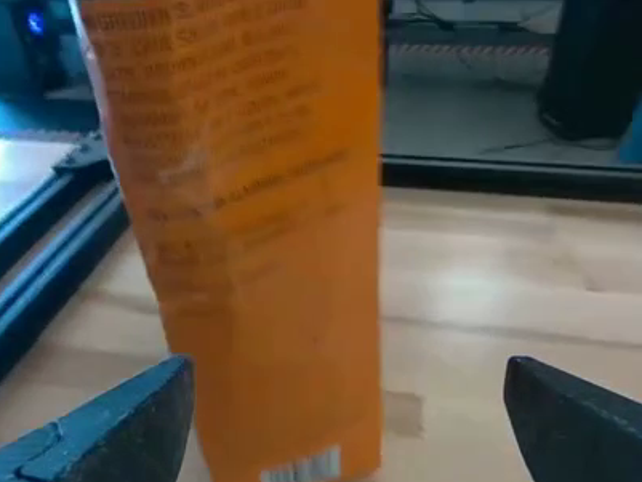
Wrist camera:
<question>Is the cereal box at (x=252, y=234) left or right of the gripper, and by how much?
a. 0.02 metres left
b. 0.02 metres right</question>
<answer>a</answer>
<question>Robot self-check: advance 0.01 metres in gripper direction; still short of the cereal box at (x=252, y=234)?
a. Yes
b. No</question>
<answer>a</answer>
<question>Looking at the wrist feed, should the fingers be moved up or down to point at the cereal box at (x=252, y=234)?
a. up
b. down</question>
<answer>a</answer>
